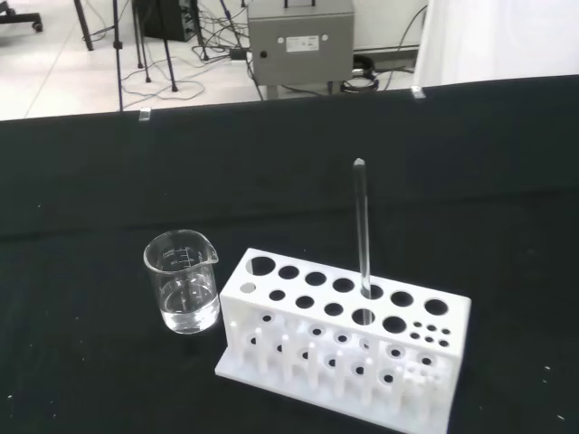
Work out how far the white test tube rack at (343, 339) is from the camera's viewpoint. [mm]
515 mm

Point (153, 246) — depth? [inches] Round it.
23 in

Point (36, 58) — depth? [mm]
2919 mm

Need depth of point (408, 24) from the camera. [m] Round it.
2.66 m

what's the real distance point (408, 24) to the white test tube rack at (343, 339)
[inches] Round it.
96 in

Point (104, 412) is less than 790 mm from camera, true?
yes

